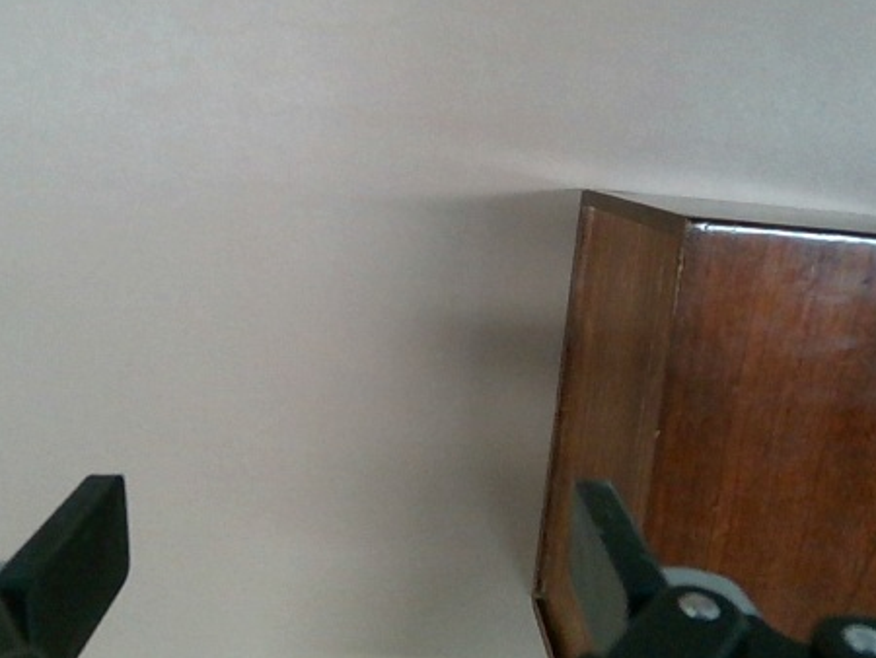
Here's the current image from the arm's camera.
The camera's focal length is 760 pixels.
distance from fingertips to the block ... 31.1 cm.
